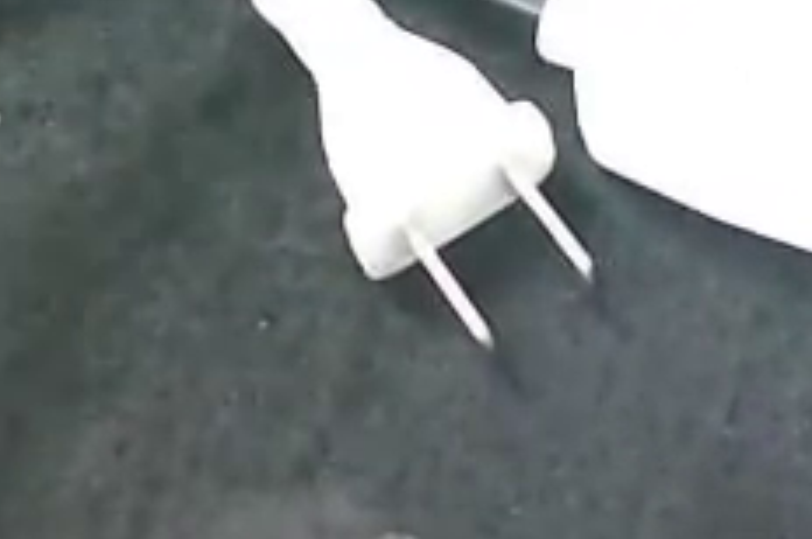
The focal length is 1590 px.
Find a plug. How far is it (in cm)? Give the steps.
Pixel: (428, 145)
Edges: (331, 171), (506, 100)
Size in pixels = √((506 − 331)² + (171 − 100)²) = 189 px
Physical size ≈ 2.0 cm
Distance from the camera = focal length × physical size / size in pixels = 1590 × 2.0 / 189 = 16.8 cm
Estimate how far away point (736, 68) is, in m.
0.163
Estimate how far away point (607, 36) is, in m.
0.168
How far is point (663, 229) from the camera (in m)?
0.176
